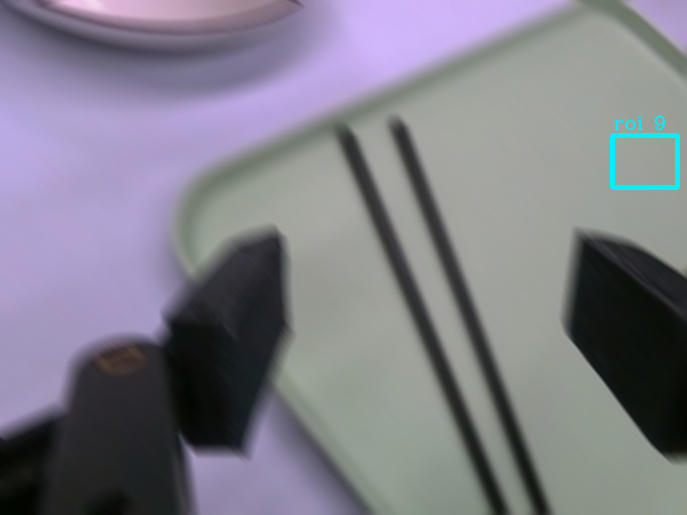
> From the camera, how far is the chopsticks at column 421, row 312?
18.8 centimetres
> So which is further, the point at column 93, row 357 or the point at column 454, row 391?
the point at column 454, row 391
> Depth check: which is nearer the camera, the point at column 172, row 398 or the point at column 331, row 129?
the point at column 172, row 398
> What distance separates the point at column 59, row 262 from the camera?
17.2 centimetres
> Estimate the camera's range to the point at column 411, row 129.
23.5 centimetres
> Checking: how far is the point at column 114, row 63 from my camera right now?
21.6 centimetres
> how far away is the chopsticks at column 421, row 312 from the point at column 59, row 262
13.4 centimetres
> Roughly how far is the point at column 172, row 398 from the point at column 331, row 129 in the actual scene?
17.2 centimetres
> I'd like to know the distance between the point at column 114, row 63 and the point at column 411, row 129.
13.9 centimetres
